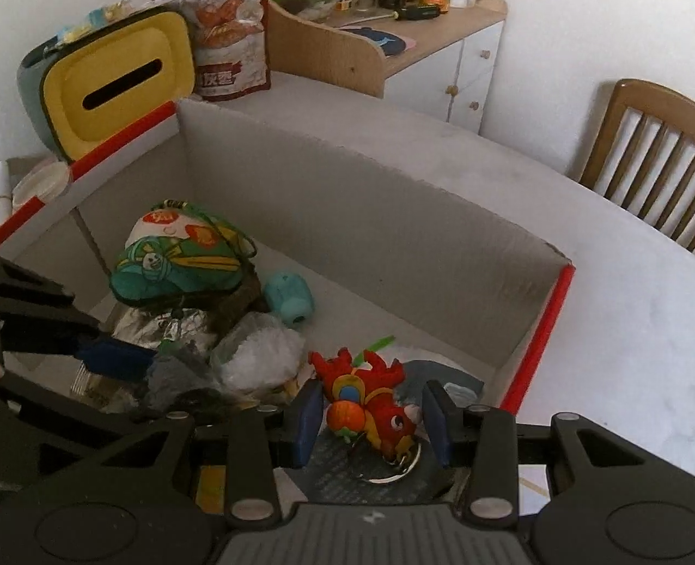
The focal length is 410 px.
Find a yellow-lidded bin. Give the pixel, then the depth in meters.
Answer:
(115,86), 0.341 meters

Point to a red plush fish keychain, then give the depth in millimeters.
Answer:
[371, 402], 130 millimeters

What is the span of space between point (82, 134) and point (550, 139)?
3.405 ft

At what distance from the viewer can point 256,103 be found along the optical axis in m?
0.462

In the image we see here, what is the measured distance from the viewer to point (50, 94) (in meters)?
0.280

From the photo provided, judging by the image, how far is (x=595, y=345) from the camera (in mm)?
262

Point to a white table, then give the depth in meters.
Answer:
[648, 310], 0.279 meters

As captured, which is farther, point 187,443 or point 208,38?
point 208,38

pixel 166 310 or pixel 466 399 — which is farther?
pixel 166 310

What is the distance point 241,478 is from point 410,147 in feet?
1.282

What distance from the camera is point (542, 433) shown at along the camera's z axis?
8.3 cm

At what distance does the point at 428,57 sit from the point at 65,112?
1.658ft

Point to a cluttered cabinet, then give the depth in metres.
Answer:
(436, 40), 0.574 metres

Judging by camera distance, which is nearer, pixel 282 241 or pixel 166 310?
pixel 166 310

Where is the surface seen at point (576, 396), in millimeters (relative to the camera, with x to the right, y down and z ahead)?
(155, 77, 238)

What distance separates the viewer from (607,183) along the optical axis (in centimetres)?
81.8

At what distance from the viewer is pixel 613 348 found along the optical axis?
25.9cm

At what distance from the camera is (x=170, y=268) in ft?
0.670

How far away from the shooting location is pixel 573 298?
28.7 centimetres

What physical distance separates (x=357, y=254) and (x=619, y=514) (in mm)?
219

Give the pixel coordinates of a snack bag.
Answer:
(218, 10)

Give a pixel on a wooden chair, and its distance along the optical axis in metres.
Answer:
[676,162], 0.673 metres

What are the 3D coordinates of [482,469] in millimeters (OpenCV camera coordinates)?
(24, 34, 65)
